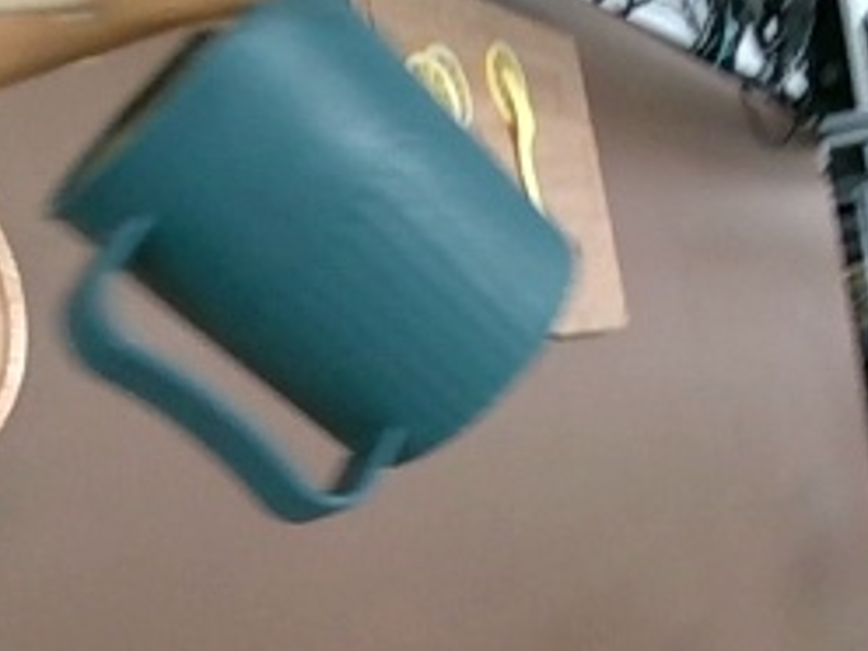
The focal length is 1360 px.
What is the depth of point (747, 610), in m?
1.37
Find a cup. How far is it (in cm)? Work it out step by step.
Pixel: (344, 246)
Endpoints: (141, 95), (450, 438)
Apparent size = sqrt((450 - 141)^2 + (438 - 95)^2) = 462 px
Real size: about 9.6 cm
Depth = focal length * real size / apparent size = 1360 * 9.6 / 462 = 28.3 cm
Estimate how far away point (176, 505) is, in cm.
60.9
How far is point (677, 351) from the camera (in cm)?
127.8
